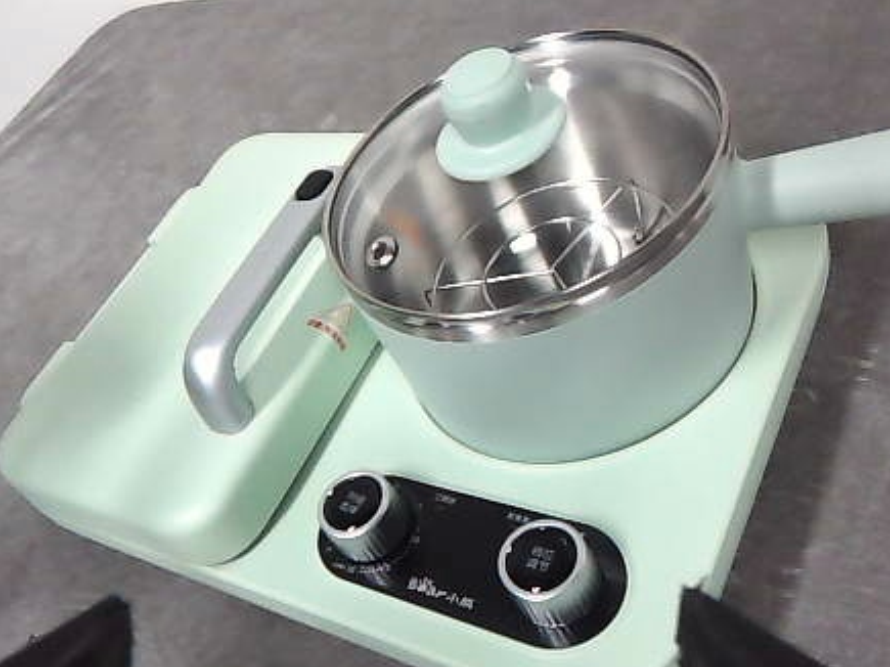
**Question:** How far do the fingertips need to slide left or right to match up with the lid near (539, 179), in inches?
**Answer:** The lateral move that lines the hand up with the lid near (539, 179) is 2.0 in right.

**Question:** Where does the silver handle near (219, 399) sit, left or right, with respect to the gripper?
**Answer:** With respect to the fingers, the silver handle near (219, 399) is located on the left.

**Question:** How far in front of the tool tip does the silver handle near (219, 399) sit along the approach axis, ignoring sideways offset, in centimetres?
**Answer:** The approach-axis offset between the TCP and the silver handle near (219, 399) is 26.6 cm.

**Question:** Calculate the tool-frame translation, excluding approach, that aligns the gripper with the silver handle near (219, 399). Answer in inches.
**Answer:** To center the silver handle near (219, 399) on the tool axis, the gripper moves 3.1 in left and 2.8 in down.

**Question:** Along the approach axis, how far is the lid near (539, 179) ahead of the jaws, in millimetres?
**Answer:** The axial distance from the jaws to the lid near (539, 179) is 246 mm.

